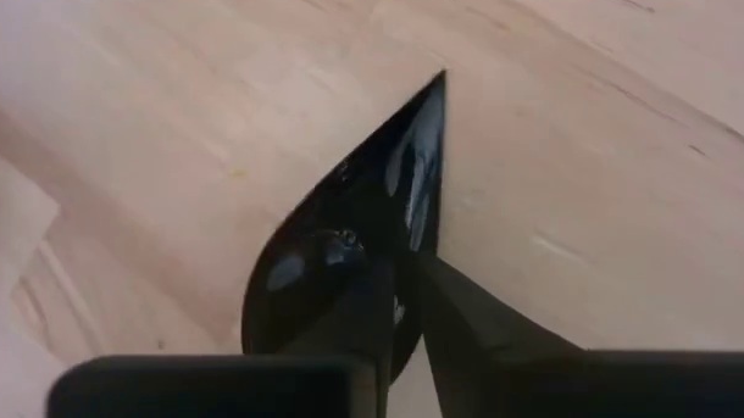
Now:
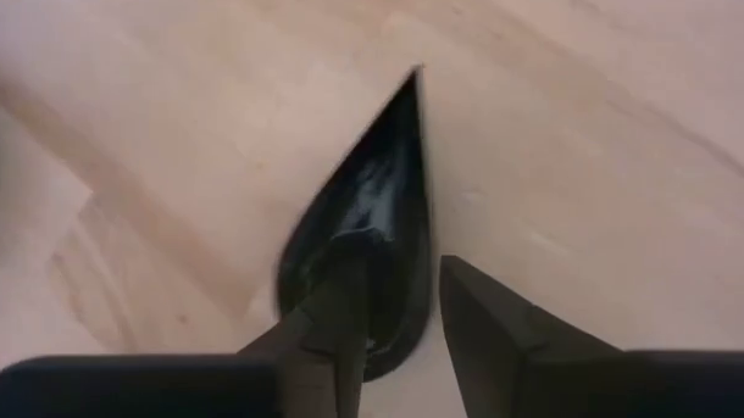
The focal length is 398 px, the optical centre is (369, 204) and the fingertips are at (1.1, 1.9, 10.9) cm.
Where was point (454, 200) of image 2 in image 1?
[452, 203]
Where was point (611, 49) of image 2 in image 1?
[623, 33]
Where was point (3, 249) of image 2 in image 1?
out of view
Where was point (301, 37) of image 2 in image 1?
[281, 33]
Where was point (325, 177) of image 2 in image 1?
[314, 184]
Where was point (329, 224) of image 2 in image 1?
[316, 233]
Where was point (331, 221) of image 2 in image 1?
[318, 229]
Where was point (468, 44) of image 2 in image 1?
[466, 33]
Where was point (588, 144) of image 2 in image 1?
[598, 139]
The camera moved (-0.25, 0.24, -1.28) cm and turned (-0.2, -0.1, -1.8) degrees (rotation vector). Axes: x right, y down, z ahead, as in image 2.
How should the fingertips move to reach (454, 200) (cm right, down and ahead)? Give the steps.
Same point in image 1: (452, 203)
Lens distortion: small
Corrected for the turn = (452, 203) rotated by (0.2, 0.1, 1.8) degrees = (453, 204)
Parallax in y = 204 - 200 = 4 px, too small to triangulate
Depth: about 12.5 cm
Right of the camera = (x - centre x) * depth / focal length = (454 - 369) * 12.5 / 398 = 2.7 cm
Down from the camera = (y - centre y) * depth / focal length = (200 - 204) * 12.5 / 398 = -0.1 cm
From the fingertips = (right, down, depth) - fingertips = (2.7, -0.1, 12.5) - (1.1, 1.9, 10.9) = (1.6, -2.0, 1.6) cm
Would the fingertips close on that exact spot? no
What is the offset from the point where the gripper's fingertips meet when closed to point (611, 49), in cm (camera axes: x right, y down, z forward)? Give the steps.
Same point in image 1: (623, 33)
Lens distortion: small
Corrected for the turn = (623, 33) rotated by (0.2, 0.1, 1.8) degrees = (630, 39)
Parallax in x = 630 - 611 = 19 px
Pixels from centre = 630 - 369 = 261 px
Depth = (focal length * move right - pixels from centre * move ahead) / parallax = (398 * (-0.25) - 261 * (-1.28)) / 19 = (-99.5 - (-334.08)) / 19 = 234.58 / 19 = 12.3 cm
Right of the camera: about 7.6 cm
Down from the camera: about -4.9 cm
From the fingertips = (right, down, depth) - fingertips = (7.6, -4.9, 12.3) - (1.1, 1.9, 10.9) = (6.5, -6.8, 1.4) cm
Would the fingertips close on that exact spot? no
